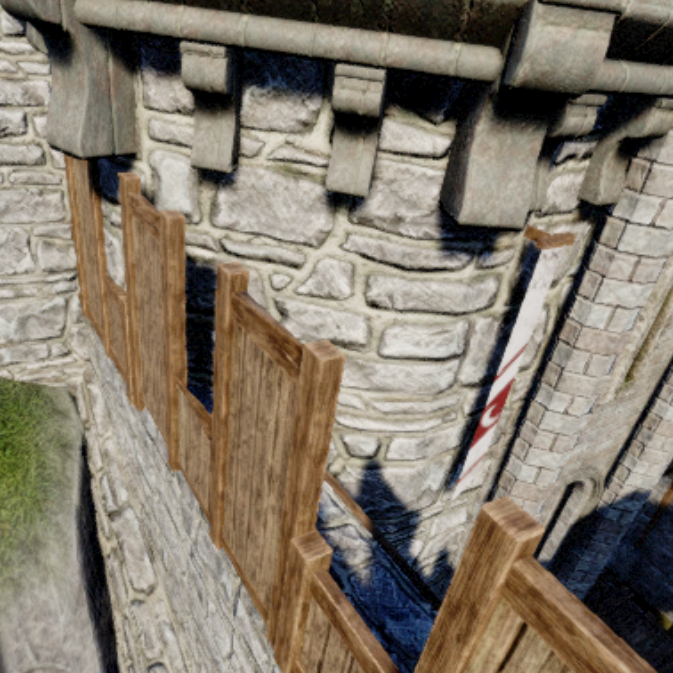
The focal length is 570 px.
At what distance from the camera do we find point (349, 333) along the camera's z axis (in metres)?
5.06

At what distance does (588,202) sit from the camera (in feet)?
16.7

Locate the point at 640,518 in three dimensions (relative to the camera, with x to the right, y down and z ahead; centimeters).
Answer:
(919, 565, 1759)

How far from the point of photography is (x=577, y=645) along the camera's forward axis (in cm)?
157

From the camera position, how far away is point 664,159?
4.87m

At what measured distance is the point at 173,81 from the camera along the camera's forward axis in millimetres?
4421

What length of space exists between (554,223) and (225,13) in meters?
3.10

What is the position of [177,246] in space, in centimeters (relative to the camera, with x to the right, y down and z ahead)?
(-109, -59, 386)

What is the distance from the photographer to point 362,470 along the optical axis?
572 cm

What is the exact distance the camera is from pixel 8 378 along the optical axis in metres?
7.05

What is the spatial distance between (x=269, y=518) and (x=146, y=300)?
2.25 m

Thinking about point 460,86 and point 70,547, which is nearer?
point 460,86

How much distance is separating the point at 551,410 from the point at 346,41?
405 cm

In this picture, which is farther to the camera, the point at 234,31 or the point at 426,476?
the point at 426,476

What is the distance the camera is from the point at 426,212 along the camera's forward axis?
4509 mm

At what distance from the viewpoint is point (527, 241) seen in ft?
16.7

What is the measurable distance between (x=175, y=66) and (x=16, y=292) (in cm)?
380

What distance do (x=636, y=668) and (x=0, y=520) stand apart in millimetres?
6859

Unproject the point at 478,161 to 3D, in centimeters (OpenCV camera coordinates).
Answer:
(92, -113, 400)

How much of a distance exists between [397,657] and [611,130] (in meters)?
4.26

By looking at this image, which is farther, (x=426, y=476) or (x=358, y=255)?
(x=426, y=476)

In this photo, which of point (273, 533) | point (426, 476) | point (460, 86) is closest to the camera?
point (273, 533)

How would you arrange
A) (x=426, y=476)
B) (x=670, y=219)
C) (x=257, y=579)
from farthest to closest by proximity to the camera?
(x=426, y=476) > (x=670, y=219) > (x=257, y=579)
